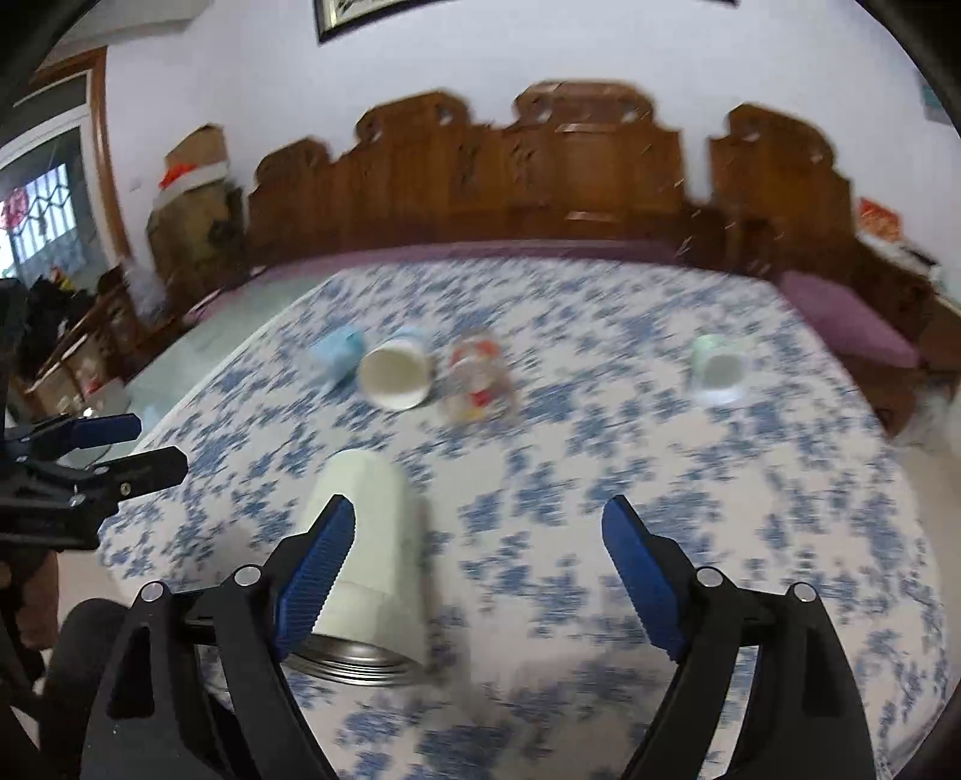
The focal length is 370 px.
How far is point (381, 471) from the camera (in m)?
0.24
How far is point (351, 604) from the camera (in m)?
0.15
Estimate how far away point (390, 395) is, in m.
0.37
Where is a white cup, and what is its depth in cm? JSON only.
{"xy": [395, 372], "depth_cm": 35.9}
